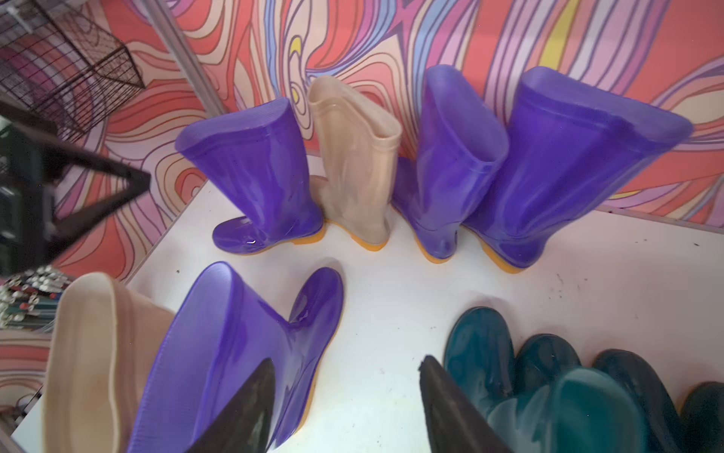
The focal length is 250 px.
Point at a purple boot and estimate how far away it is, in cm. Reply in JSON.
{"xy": [443, 183], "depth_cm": 30.9}
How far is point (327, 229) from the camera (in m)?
0.552
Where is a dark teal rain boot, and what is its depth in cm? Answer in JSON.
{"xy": [632, 372], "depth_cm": 31.9}
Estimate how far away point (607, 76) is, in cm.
36.8
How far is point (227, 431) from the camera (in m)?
0.062
